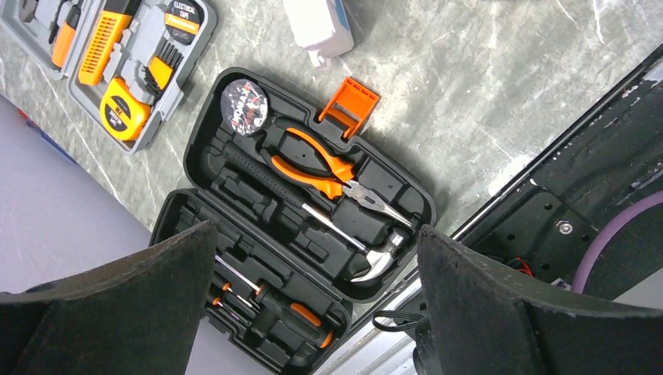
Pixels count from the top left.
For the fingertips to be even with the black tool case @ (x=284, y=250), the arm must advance 94 mm.
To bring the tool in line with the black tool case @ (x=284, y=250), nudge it left.
